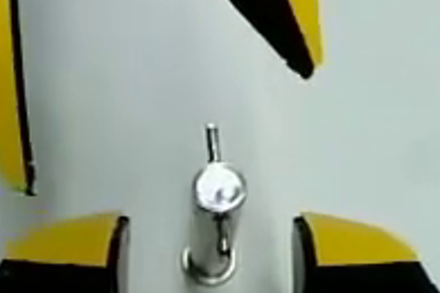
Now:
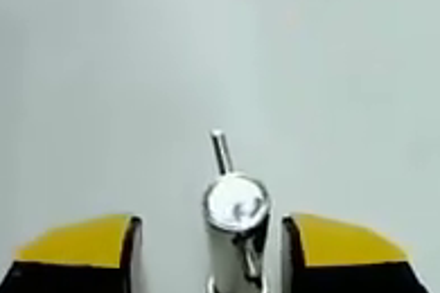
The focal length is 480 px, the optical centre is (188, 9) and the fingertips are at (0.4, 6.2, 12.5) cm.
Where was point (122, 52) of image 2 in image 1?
[139, 35]
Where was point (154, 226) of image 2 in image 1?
[139, 209]
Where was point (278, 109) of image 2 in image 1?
[272, 108]
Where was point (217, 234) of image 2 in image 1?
[200, 213]
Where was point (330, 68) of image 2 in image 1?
[324, 76]
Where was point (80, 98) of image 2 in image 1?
[93, 73]
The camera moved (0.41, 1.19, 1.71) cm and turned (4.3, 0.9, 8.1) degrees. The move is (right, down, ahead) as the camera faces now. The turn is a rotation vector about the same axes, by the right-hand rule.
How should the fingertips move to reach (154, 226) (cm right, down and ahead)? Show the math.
Same point in image 1: (139, 209)
Lens distortion: too large to triangulate
Estimated depth ≈ 14.9 cm
Right of the camera ≈ -1.1 cm
Down from the camera ≈ 7.3 cm
From the fingertips = (right, down, depth) − fingertips = (-1.1, 7.3, 14.9) − (0.4, 6.2, 12.5) = (-1.5, 1.1, 2.4) cm
Between the fingers? no
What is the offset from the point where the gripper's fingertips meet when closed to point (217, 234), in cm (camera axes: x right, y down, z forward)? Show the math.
Same point in image 1: (200, 213)
Lens distortion: too large to triangulate
Estimated depth ≈ 9.1 cm
Right of the camera ≈ 0.6 cm
Down from the camera ≈ 4.6 cm
From the fingertips = (right, down, depth) − fingertips = (0.6, 4.6, 9.1) − (0.4, 6.2, 12.5) = (0.2, -1.6, -3.4) cm
Between the fingers? maybe
